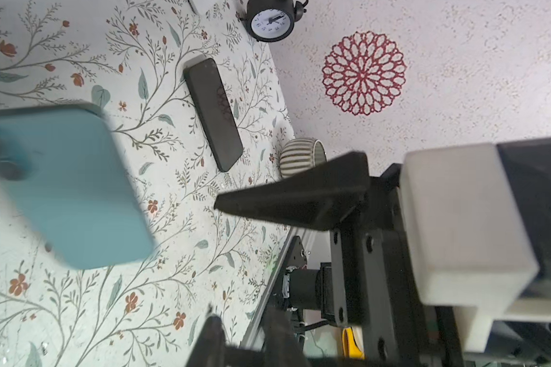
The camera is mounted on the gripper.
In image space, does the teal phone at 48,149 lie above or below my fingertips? above
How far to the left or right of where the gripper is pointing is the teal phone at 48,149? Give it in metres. left 0.109 m
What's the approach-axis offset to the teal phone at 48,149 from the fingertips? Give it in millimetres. 99 mm
